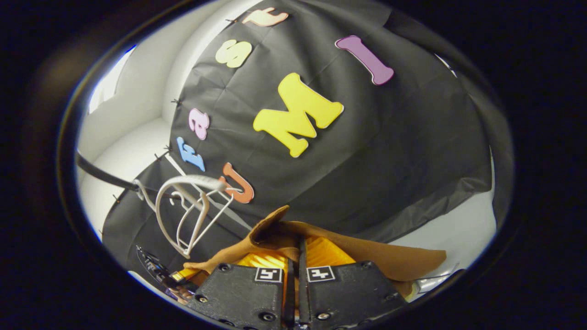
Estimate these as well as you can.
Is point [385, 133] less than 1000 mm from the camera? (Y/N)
Y
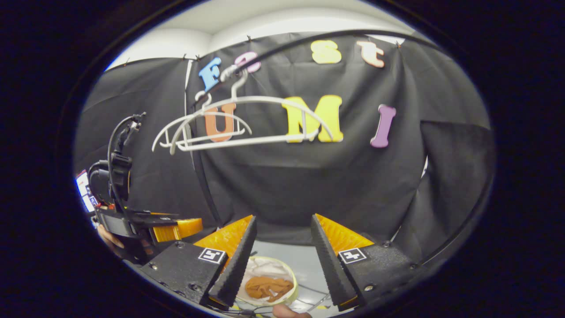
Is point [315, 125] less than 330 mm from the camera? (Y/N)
N
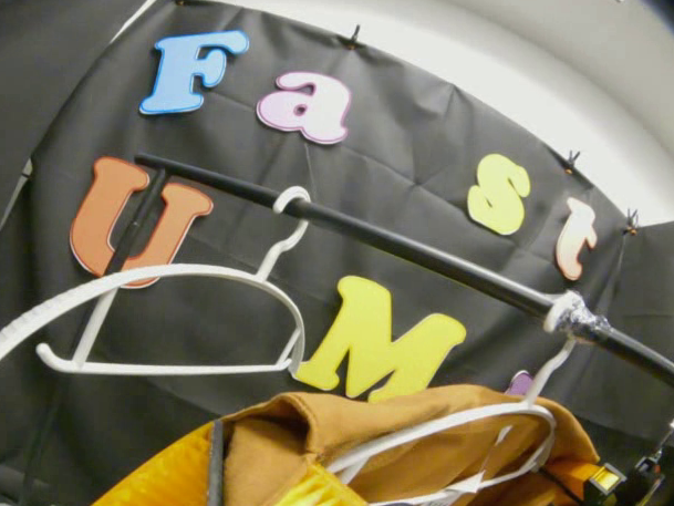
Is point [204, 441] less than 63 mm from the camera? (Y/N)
N
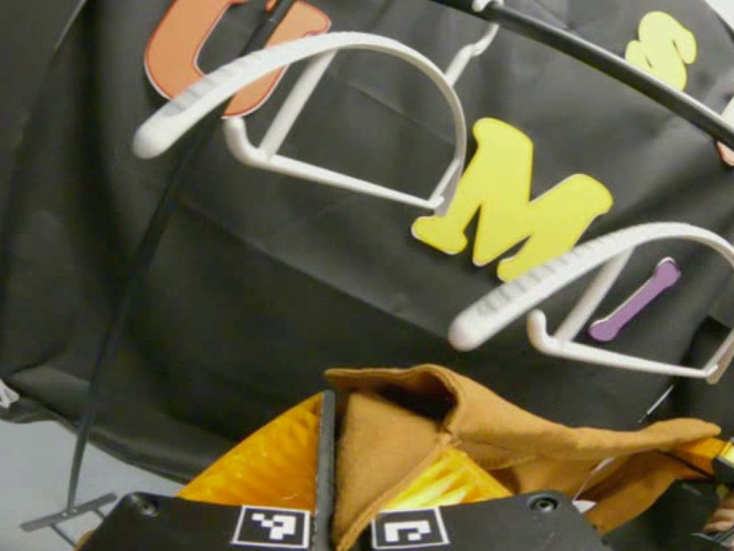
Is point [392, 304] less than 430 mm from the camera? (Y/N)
N
